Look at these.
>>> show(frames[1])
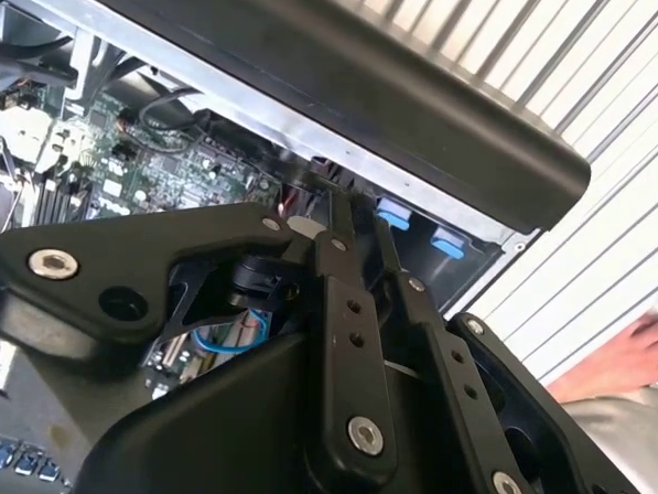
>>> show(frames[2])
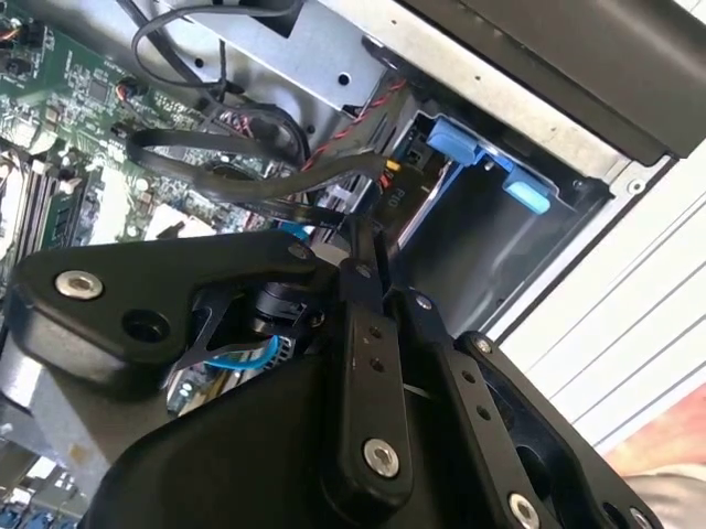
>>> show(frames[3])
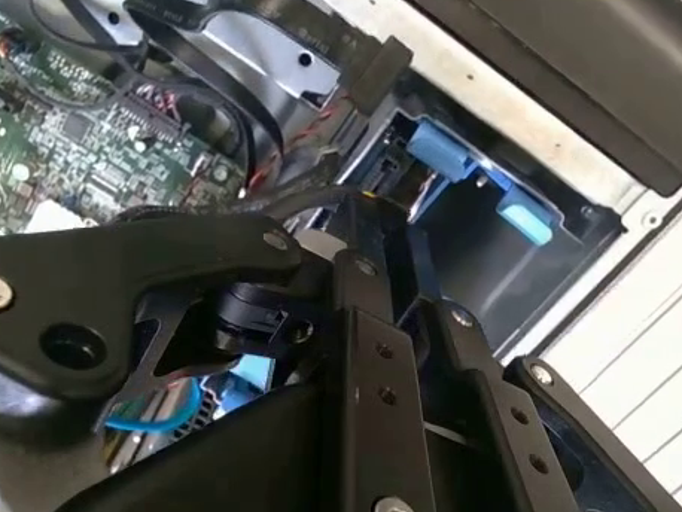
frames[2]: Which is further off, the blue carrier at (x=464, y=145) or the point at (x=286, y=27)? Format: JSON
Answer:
{"estimate": "point at (x=286, y=27)"}
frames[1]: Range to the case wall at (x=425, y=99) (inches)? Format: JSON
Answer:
{"estimate_in": 6.4}
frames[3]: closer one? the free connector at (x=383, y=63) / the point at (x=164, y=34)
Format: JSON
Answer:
{"estimate": "free connector at (x=383, y=63)"}
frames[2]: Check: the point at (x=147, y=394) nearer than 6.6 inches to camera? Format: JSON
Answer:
{"estimate": true}
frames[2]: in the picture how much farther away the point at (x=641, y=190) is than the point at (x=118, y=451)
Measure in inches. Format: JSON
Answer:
{"estimate_in": 2.9}
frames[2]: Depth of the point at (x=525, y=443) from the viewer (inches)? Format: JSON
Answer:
{"estimate_in": 3.9}
